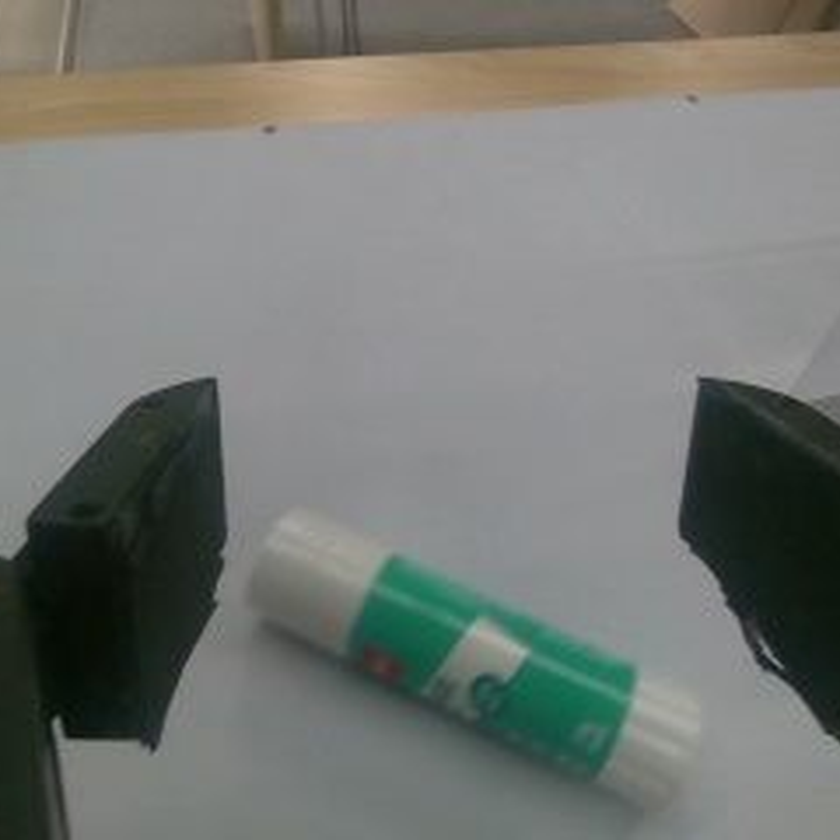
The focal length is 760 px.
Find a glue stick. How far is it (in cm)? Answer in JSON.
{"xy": [554, 694], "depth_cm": 15.1}
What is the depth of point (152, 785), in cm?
15.9
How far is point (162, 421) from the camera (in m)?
0.088
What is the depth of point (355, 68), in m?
0.409
